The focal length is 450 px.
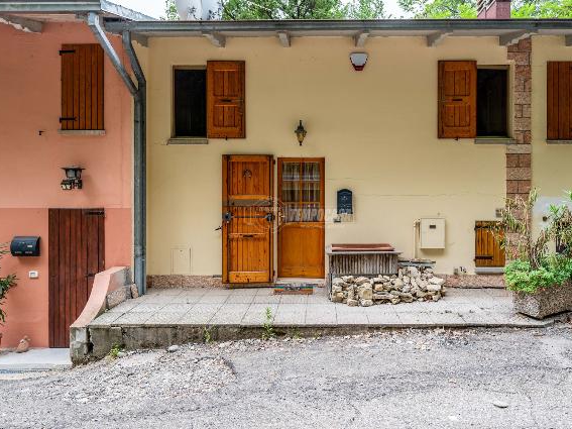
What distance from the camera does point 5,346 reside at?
25.1ft

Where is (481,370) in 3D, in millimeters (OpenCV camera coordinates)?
(2048, 1635, 4635)

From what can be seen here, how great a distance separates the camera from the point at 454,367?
186 inches

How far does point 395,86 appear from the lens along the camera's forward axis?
7.67 metres

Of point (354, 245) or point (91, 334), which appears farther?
point (354, 245)

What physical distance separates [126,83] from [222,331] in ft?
13.7

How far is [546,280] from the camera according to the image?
5677 mm

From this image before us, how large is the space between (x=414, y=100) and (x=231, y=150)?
3268mm

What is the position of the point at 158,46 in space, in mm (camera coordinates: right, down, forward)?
(-2191, -2893, 7825)

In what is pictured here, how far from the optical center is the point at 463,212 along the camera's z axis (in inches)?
303

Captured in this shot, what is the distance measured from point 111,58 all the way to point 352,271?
15.9 feet

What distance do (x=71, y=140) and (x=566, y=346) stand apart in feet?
25.5

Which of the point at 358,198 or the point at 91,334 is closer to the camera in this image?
the point at 91,334

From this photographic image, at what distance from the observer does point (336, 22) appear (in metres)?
6.64

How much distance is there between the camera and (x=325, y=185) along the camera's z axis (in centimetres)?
781

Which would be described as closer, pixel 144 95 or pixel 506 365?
pixel 506 365

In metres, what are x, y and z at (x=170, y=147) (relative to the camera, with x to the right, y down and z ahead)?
(-2.00, -1.16, 7.88)

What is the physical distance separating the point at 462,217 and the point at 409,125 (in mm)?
1843

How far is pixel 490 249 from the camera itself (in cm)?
770

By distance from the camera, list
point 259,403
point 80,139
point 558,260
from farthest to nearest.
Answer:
point 80,139 > point 558,260 > point 259,403

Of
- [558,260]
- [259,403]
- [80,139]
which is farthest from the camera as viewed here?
[80,139]

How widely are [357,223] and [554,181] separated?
3441 millimetres

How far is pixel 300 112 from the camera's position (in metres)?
7.78
